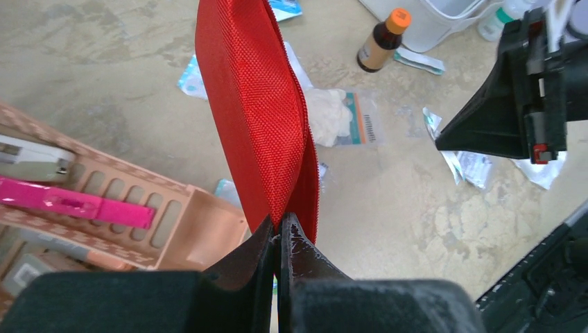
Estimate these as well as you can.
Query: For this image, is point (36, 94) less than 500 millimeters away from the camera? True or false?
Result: True
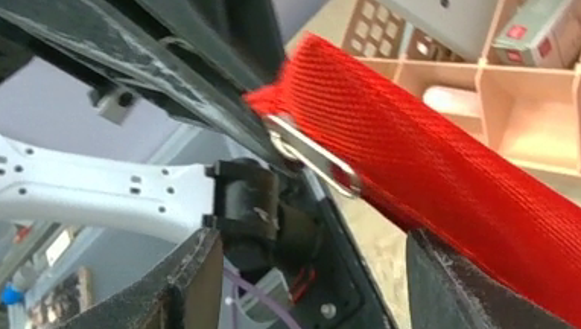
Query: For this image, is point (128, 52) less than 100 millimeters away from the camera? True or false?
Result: False
